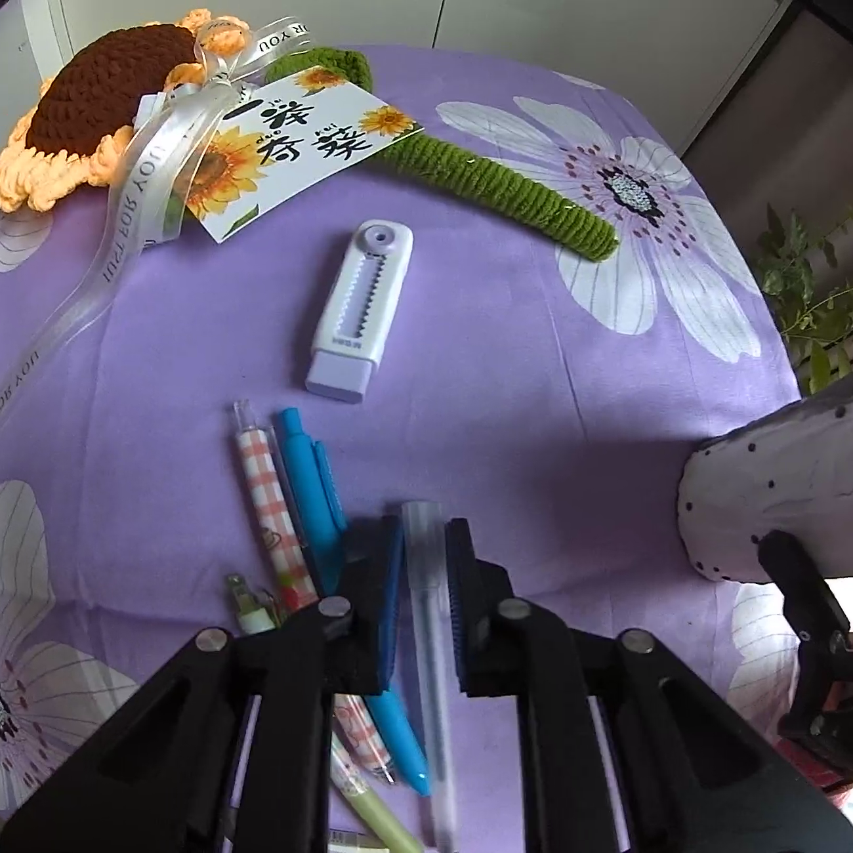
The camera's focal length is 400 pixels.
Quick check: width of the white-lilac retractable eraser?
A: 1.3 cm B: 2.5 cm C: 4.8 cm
B: 2.5 cm

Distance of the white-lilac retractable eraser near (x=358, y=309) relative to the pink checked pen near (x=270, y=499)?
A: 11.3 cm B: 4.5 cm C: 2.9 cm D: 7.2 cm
D: 7.2 cm

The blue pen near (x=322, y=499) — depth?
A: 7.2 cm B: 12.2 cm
B: 12.2 cm

